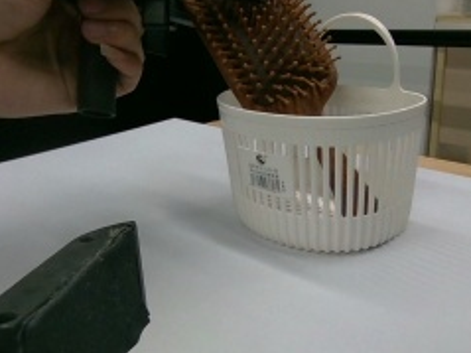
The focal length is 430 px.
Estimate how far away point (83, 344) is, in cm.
6.9
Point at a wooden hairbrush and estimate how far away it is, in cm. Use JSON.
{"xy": [270, 50], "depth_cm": 32.3}
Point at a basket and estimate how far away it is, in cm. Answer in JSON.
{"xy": [322, 168], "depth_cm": 27.7}
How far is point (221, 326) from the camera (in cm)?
24.4
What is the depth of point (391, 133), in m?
0.277
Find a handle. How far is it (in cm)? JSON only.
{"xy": [359, 16], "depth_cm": 32.6}
